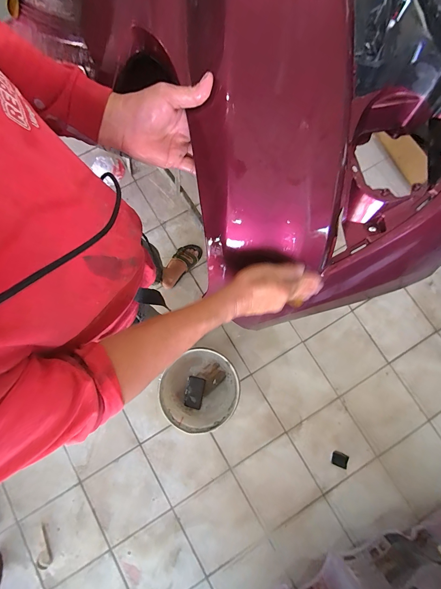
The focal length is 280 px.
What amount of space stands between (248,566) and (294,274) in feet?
4.344

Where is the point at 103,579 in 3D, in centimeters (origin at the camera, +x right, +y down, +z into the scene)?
(-47.7, 116.7, 114.0)

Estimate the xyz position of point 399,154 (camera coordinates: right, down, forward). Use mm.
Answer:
(920, -722, 1438)

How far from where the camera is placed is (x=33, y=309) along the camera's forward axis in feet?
0.773

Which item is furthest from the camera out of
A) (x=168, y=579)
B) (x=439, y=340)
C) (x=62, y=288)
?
(x=439, y=340)

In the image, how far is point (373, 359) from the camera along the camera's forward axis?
4.355 feet

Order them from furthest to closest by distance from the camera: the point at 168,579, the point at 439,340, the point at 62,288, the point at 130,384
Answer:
the point at 439,340 → the point at 168,579 → the point at 130,384 → the point at 62,288

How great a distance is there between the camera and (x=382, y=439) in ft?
4.137

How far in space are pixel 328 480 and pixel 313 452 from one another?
0.415 feet

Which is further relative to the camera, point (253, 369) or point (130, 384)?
point (253, 369)

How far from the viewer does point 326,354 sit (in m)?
1.329

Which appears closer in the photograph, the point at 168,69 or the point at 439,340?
the point at 168,69

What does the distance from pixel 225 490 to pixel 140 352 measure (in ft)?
3.793

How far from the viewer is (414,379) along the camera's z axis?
4.314 ft

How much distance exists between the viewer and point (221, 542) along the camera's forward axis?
45.51 inches

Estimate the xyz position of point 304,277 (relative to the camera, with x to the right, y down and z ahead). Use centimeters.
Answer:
(14.1, -2.9, 46.8)

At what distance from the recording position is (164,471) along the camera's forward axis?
1.210 meters

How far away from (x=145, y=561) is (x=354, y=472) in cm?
96.8

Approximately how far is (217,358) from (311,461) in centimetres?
62.2

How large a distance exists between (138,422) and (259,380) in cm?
58.2

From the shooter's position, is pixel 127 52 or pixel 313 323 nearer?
pixel 127 52

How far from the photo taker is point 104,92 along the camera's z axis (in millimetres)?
356

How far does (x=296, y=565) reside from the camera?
1101mm
